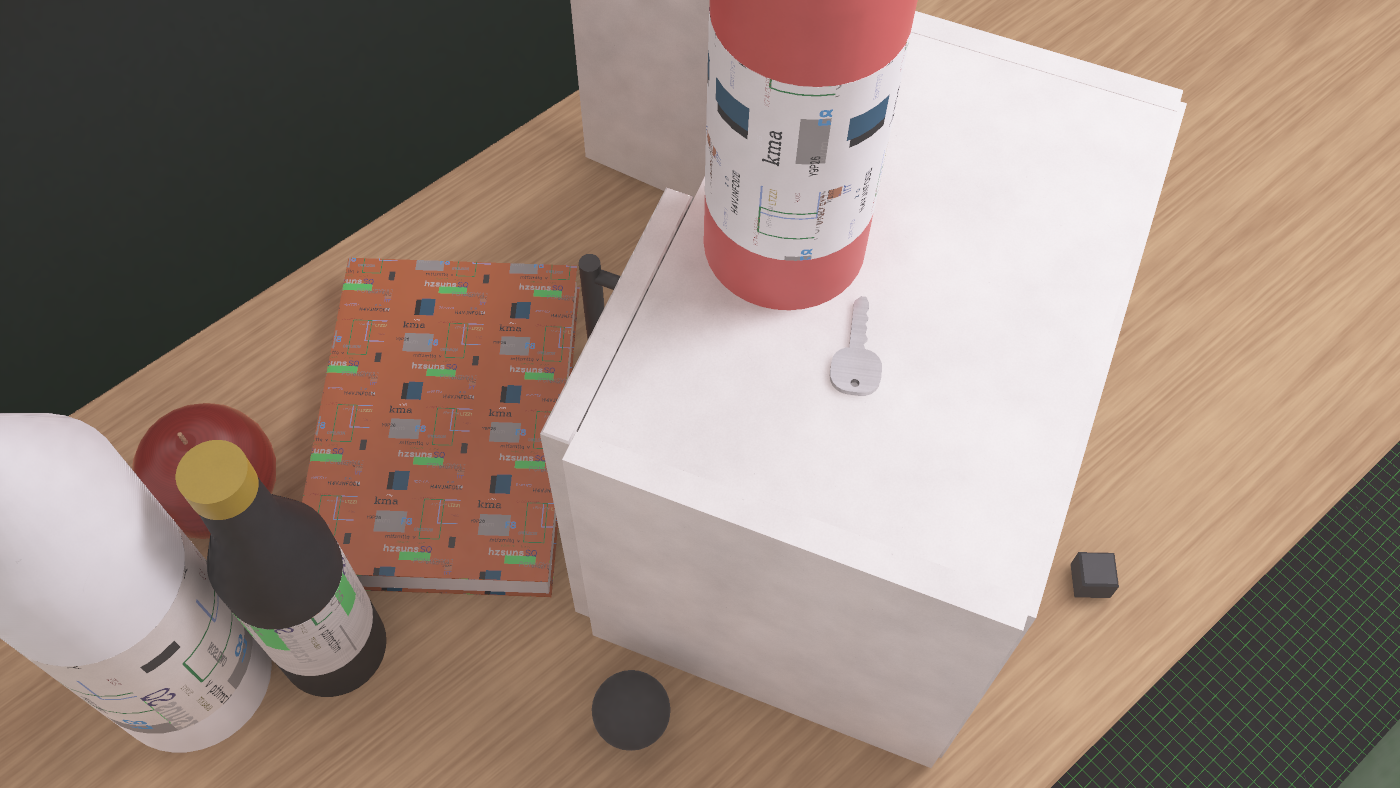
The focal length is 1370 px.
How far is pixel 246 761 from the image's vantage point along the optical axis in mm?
749

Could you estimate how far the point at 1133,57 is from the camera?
100.2cm

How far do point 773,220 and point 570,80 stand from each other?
918mm

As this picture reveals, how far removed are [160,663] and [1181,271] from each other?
2.192 feet

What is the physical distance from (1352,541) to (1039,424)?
1.158m

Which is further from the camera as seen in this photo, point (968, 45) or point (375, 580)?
point (375, 580)

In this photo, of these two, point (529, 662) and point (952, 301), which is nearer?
point (952, 301)

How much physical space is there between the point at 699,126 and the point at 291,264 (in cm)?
61.4

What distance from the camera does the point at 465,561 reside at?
779 millimetres

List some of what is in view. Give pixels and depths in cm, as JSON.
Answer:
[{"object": "book", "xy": [444, 424], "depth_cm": 82.1}, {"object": "ball", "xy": [631, 710], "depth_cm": 72.2}]

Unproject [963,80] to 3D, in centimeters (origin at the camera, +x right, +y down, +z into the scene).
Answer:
(13.3, -15.8, 68.9)

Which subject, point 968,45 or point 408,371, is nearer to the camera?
point 968,45

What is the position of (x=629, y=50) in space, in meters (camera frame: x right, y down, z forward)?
(-0.043, -0.208, 0.829)

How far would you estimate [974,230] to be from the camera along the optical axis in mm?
644

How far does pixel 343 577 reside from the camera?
2.239ft

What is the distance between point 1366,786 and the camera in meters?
1.314

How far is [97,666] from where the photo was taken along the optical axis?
2.033 feet

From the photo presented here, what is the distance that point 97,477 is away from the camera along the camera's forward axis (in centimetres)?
56.1
